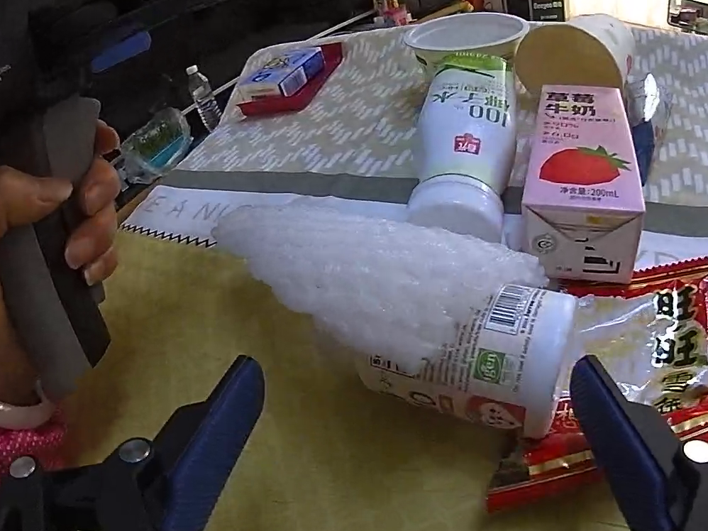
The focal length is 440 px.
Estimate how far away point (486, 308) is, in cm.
11.8
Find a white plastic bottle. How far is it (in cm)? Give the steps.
Position in the image: (465, 130)
Opposite edges: (416, 137), (514, 152)
Span in the image = √((514 - 416)² + (152 - 137)²) = 99 px
Real span ≈ 4.6 cm
Depth = focal length × real span / span in the image = 440 × 4.6 / 99 = 20.4 cm
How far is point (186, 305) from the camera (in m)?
0.215
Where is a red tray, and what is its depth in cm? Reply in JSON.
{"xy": [272, 104], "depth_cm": 36.5}
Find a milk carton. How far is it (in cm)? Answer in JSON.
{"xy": [583, 201], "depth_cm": 15.2}
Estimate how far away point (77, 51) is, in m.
0.106
